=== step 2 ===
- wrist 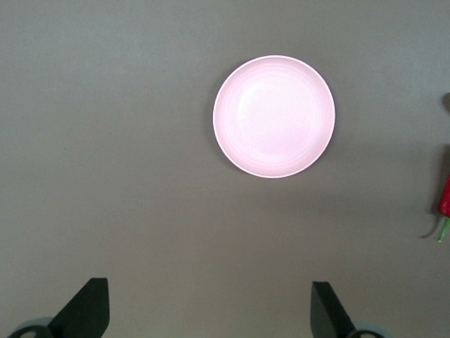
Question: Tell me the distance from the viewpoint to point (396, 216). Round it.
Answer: Around 61 cm.

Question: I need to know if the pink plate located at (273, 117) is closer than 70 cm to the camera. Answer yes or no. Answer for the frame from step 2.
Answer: Yes

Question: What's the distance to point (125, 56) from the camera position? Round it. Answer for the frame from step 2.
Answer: Estimated at 57 cm.

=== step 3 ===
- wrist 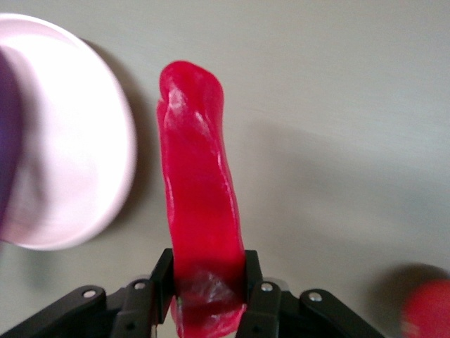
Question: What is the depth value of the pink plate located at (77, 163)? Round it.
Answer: 25 cm.

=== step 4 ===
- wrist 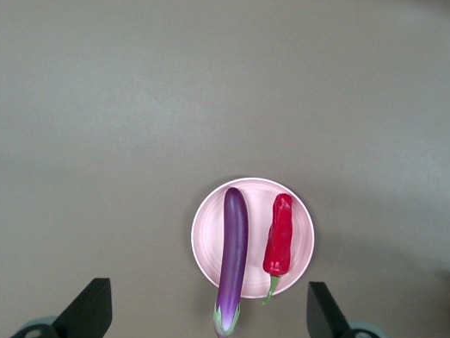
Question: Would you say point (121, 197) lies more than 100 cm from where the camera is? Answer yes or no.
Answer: No

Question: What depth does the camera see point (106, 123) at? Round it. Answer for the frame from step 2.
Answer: Looks like 60 cm.

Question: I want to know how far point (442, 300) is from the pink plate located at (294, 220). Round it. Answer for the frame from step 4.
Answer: It's about 28 cm.

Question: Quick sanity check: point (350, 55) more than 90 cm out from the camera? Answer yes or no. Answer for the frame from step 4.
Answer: No

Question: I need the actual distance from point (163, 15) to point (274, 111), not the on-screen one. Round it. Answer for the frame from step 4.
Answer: They're about 24 cm apart.

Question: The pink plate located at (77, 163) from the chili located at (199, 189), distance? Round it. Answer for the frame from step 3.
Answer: approx 18 cm

